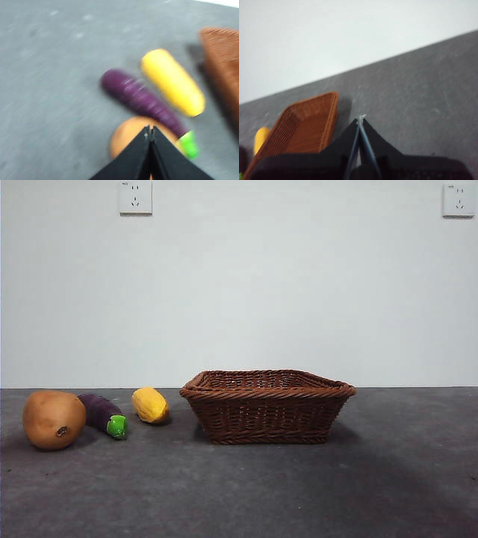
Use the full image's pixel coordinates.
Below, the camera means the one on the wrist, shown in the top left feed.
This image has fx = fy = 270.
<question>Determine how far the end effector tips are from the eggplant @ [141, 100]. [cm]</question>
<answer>about 22 centimeters</answer>
